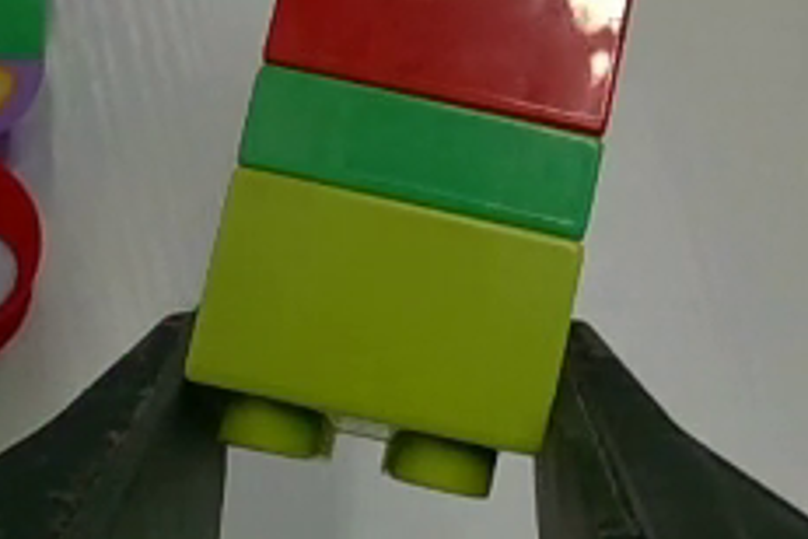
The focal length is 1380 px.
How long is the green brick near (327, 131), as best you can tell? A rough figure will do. ~3 centimetres
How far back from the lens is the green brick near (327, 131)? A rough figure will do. ~12 centimetres
